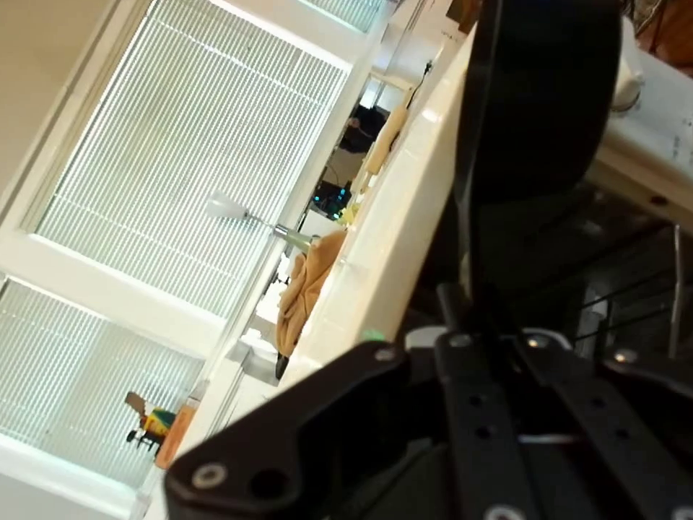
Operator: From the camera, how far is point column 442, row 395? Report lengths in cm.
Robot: 10 cm from the camera.
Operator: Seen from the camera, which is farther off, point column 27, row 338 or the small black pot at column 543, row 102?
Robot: Point column 27, row 338.
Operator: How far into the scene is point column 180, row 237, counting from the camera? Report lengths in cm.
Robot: Estimated at 222 cm.
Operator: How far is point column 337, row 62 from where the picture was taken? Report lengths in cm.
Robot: Approximately 232 cm.
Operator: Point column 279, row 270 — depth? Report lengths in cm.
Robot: 219 cm from the camera.
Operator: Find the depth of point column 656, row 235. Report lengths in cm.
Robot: That's 27 cm.
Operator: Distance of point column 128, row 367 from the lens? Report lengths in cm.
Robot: Close to 215 cm.
